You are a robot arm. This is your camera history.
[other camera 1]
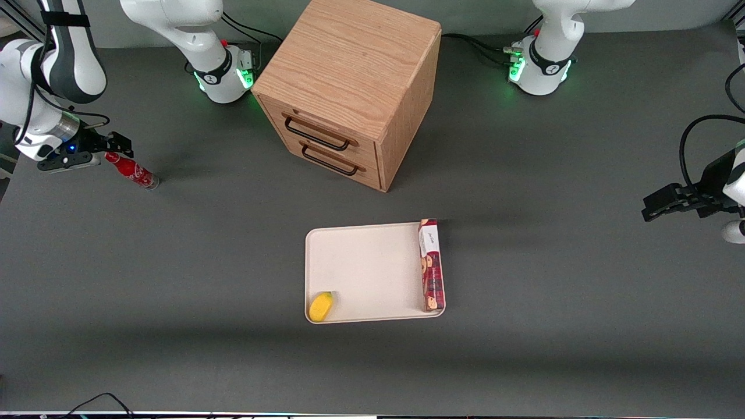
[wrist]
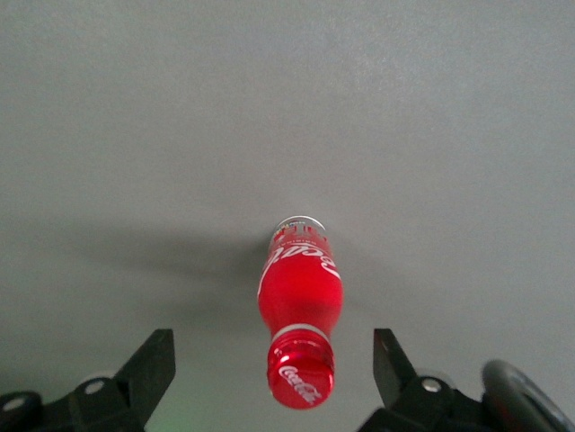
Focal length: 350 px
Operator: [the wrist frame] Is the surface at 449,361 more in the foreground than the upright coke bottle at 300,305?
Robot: Nope
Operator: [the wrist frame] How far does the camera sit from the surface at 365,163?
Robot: Around 29.6cm.
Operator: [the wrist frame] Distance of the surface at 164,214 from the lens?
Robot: The depth is 30.6cm.
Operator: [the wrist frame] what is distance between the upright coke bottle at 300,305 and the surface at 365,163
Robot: The distance is about 15.5cm.
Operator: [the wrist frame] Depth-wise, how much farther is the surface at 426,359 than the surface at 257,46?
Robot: 6.6cm behind.
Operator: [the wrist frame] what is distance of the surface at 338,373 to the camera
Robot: 34.5cm.
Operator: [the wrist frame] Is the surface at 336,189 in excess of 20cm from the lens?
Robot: Yep
